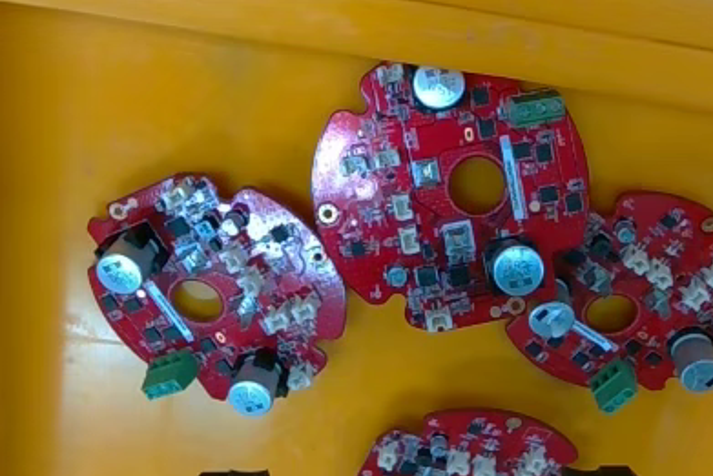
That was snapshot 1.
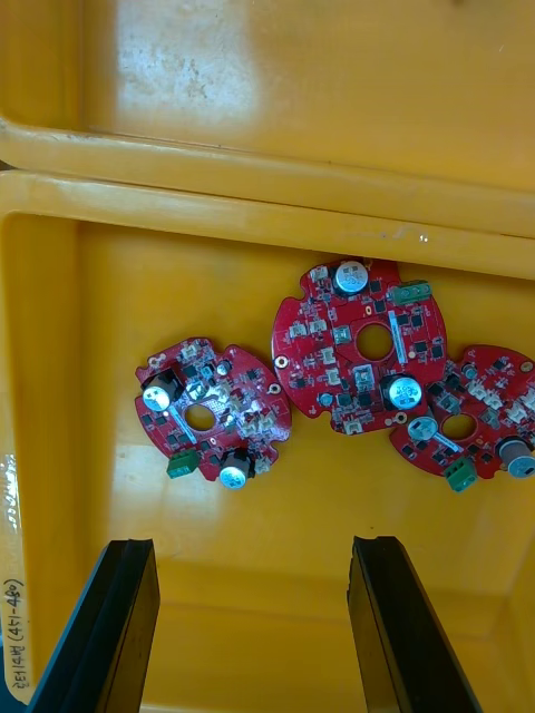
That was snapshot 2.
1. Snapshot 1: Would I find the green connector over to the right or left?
right
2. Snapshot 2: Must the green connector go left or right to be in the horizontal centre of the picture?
left
